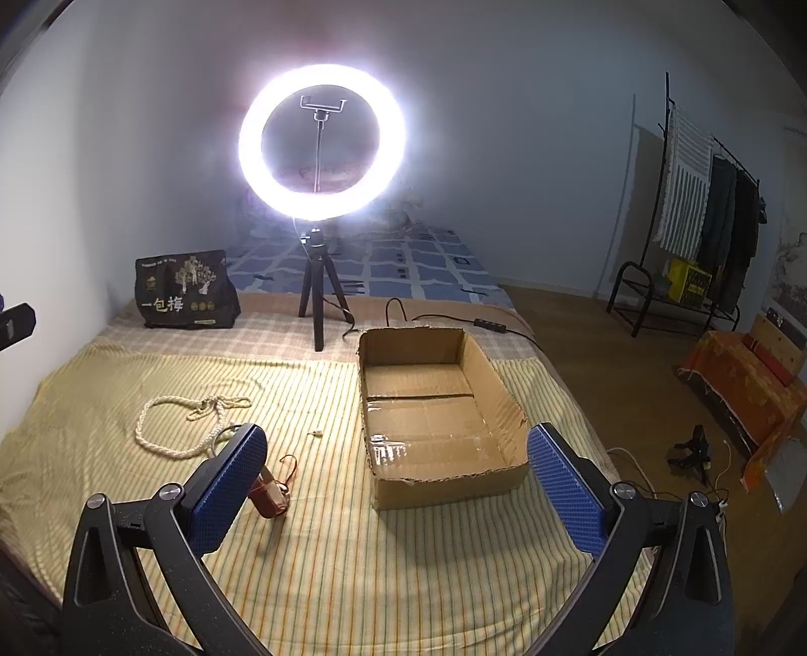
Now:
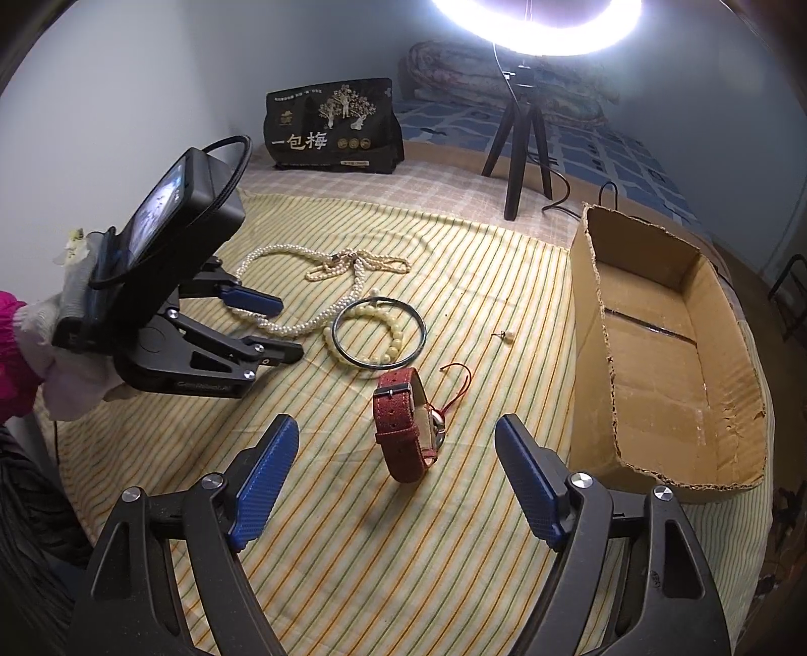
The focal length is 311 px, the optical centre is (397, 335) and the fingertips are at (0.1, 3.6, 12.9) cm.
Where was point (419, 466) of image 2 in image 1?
[278, 514]
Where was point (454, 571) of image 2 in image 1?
[320, 569]
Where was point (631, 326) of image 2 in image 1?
[409, 402]
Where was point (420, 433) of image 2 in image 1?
[273, 496]
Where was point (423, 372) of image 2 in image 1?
[270, 464]
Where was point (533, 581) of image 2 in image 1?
[374, 565]
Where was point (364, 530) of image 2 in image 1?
[260, 558]
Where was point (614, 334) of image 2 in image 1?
[393, 413]
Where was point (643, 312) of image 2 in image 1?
[420, 389]
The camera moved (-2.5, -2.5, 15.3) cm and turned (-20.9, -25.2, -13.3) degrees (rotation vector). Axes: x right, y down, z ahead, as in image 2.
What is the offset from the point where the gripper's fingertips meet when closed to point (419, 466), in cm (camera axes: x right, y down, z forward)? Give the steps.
Match in image 1: (278, 514)
Lens distortion: too large to triangulate
Depth by eye ≈ 14.7 cm
Right of the camera ≈ 1.1 cm
Down from the camera ≈ 6.6 cm
Offset = (right, down, depth) - fingertips = (1.1, 6.6, 14.7) - (0.1, 3.6, 12.9) = (1.0, 3.0, 1.8) cm
Between the fingers? no
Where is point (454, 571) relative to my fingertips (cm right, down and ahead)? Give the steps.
Match in image 1: (320, 569)
Lens distortion: noticeable, but triangulation still works here
Without the rotation = (320, 569) rotated by (20.9, 25.2, 13.3) degrees = (430, 416)
Parallax in y = 416 - 571 = -155 px
Pixels from centre = 416 - 335 = 81 px
Depth = (focal length × move down - pixels from centre × move ahead) / parallax = (311 × (-2.5) - 81 × 15.3) / (-155) = (-777.5 - 1239.3) / (-155) = -2016.8 / (-155) = 13.0 cm
Right of the camera ≈ 3.1 cm
Down from the camera ≈ 12.8 cm
Offset = (right, down, depth) - fingertips = (3.1, 12.8, 13.0) - (0.1, 3.6, 12.9) = (3.0, 9.2, 0.1) cm
Between the fingers? no
